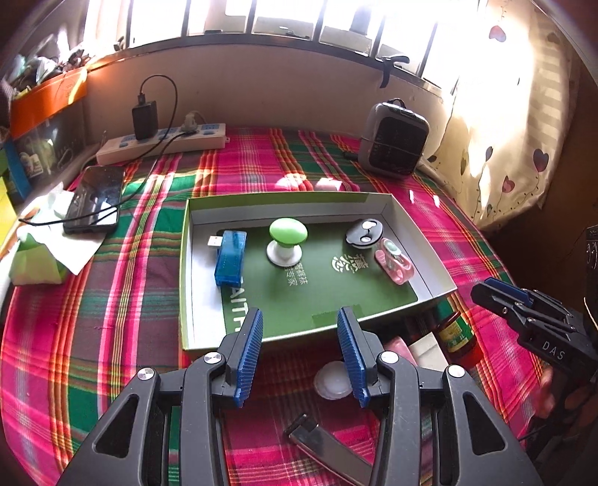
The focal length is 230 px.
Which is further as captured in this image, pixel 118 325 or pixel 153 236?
pixel 153 236

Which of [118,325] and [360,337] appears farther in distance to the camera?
[118,325]

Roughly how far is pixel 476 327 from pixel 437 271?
3.72 inches

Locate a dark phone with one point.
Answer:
(95, 198)

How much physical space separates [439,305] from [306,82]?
48.3cm

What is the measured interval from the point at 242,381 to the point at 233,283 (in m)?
0.12

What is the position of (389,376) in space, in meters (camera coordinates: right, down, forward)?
(0.033, 0.044, 0.070)

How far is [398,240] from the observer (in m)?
0.27

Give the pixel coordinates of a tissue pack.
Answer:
[41, 254]

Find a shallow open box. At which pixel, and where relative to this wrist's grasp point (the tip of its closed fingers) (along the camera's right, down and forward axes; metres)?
(430, 258), offset (0.144, -0.030, 0.092)

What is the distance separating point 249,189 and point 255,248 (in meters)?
0.10

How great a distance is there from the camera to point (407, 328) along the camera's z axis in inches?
7.54

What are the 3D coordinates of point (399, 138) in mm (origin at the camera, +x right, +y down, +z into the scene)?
(172, -196, 330)

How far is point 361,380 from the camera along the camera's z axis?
0.228 feet

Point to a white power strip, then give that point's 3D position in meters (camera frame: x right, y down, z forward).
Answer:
(194,142), at (-0.176, -0.189, 0.329)

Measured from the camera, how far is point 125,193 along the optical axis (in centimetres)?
24.2

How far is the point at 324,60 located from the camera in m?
0.36

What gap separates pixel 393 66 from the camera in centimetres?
36.7

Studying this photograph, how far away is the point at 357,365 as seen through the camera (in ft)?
0.25

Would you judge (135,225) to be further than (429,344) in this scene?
Yes

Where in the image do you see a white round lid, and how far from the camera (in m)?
[331, 383], 0.135 m

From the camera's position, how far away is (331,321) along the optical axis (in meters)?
0.18
